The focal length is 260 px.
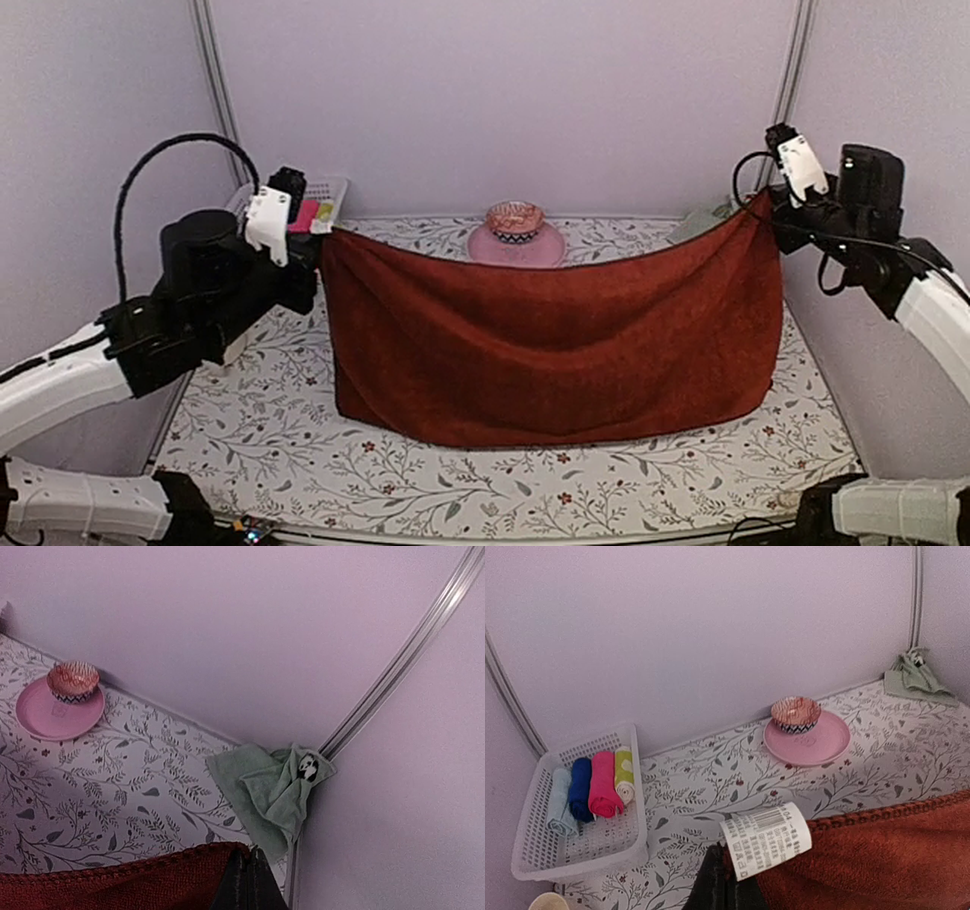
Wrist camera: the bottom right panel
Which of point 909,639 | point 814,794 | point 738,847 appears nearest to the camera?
point 738,847

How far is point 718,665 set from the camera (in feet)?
1.902

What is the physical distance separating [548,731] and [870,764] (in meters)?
0.735

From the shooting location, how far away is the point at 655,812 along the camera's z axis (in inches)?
18.92

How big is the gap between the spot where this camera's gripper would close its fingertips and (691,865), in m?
0.340

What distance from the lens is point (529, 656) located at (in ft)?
1.396

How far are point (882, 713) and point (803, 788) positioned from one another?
332mm

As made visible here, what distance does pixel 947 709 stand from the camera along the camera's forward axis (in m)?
0.547

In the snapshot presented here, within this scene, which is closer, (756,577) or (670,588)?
(670,588)

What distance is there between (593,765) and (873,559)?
0.884 metres

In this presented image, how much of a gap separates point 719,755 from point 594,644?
36.5 cm

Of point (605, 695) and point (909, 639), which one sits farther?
point (909, 639)

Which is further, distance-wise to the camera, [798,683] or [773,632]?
[798,683]

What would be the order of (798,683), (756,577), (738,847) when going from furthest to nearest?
(798,683) → (756,577) → (738,847)

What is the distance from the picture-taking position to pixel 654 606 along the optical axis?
466mm

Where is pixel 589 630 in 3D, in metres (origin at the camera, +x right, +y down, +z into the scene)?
(-0.272, -0.189, 0.449)

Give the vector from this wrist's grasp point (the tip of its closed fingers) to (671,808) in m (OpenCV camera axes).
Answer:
(-0.105, 0.112, 0.390)

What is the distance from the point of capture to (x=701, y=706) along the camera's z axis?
24.55 inches

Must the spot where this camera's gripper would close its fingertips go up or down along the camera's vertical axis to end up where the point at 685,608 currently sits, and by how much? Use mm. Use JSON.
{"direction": "up", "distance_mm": 288}

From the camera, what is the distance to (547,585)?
369 millimetres

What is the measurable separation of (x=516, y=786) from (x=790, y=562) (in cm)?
76.8

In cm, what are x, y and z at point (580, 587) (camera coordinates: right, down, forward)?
(-27.7, -26.3, 39.7)

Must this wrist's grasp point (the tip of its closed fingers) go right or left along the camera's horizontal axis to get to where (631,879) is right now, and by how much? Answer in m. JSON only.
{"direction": "left", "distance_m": 0.158}

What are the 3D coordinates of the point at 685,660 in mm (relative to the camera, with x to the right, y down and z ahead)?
(-85, -140, 550)

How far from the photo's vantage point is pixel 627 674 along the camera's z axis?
524mm

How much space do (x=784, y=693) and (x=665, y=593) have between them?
39.4cm

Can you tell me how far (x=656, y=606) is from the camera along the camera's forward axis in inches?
18.45
